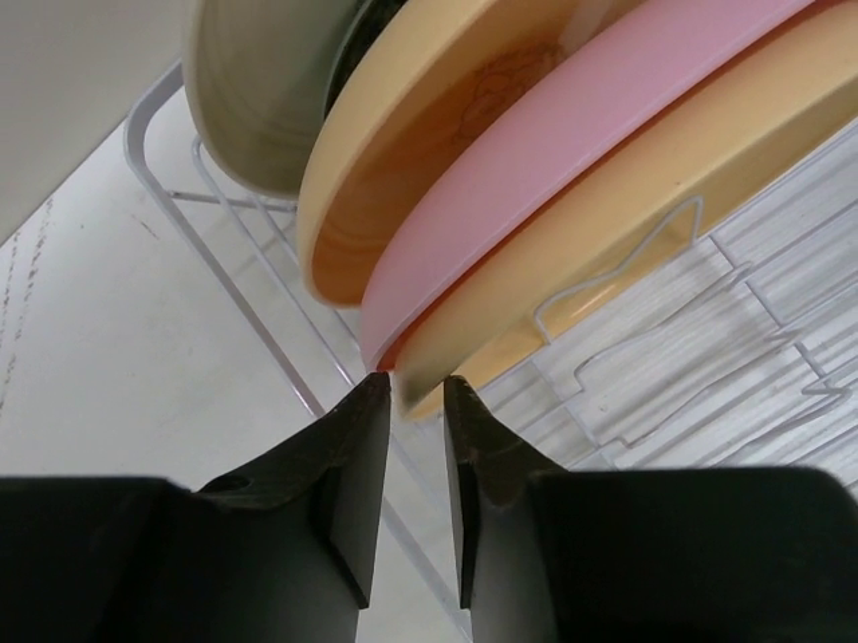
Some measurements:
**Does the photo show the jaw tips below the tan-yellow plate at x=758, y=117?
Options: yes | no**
yes

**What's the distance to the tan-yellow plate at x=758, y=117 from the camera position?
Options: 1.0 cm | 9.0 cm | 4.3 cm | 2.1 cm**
9.0 cm

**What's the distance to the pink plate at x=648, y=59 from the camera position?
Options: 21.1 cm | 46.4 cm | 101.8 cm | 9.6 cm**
9.6 cm

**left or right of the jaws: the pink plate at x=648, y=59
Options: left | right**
right

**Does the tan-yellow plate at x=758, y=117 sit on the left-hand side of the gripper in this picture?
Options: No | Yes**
No

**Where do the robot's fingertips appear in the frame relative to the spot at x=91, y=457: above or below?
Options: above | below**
above

